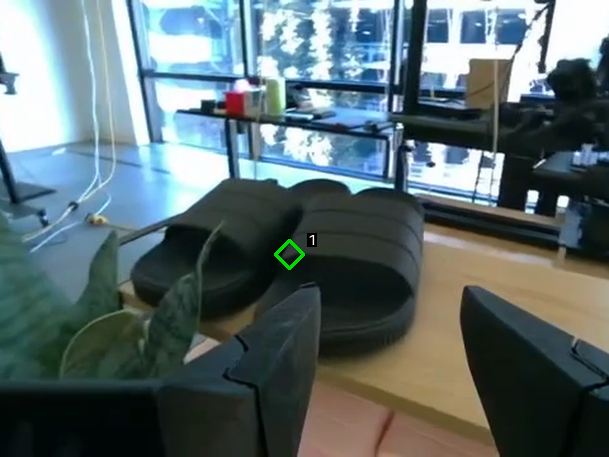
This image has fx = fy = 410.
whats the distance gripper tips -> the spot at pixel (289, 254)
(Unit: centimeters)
17.0
